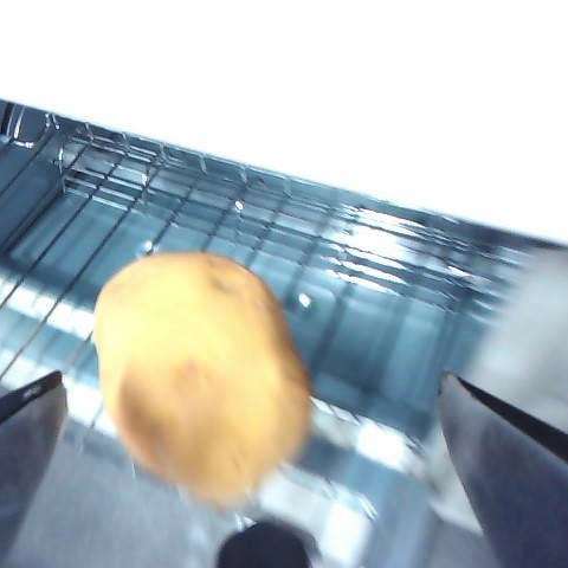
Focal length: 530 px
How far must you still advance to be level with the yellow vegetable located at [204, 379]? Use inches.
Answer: 0.4 inches
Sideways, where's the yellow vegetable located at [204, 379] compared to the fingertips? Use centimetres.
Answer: Left 1.3 centimetres
